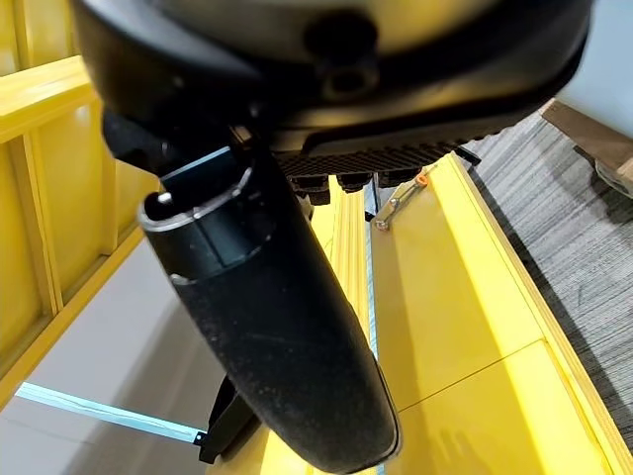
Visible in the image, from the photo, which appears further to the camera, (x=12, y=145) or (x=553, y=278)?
(x=553, y=278)

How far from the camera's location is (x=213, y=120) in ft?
0.172

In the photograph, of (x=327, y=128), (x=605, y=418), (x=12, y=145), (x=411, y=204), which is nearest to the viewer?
(x=327, y=128)

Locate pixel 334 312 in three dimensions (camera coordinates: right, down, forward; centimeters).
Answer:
(0.5, 1.6, 7.2)

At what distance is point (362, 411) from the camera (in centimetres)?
8.4

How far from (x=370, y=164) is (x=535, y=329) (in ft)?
1.925

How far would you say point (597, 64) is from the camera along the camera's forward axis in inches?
15.08

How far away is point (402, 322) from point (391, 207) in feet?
1.657

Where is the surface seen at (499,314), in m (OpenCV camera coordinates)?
(0.359, 0.132, 0.578)

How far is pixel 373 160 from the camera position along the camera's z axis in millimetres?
73

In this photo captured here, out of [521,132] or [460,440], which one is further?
[521,132]

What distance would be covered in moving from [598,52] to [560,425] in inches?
19.93

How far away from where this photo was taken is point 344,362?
0.248ft

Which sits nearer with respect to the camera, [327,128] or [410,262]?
[327,128]

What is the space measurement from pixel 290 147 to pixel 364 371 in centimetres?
6.1

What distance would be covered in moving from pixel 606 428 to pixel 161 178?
1.943 feet

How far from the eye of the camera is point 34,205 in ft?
1.170

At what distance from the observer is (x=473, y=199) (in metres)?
0.792

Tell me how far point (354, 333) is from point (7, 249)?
1.609 feet

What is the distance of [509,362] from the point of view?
0.519m

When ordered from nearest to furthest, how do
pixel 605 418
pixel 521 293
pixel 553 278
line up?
pixel 605 418 → pixel 521 293 → pixel 553 278

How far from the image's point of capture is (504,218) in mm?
927

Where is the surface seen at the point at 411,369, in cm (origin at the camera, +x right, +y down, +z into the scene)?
(24.0, 30.7, 73.9)
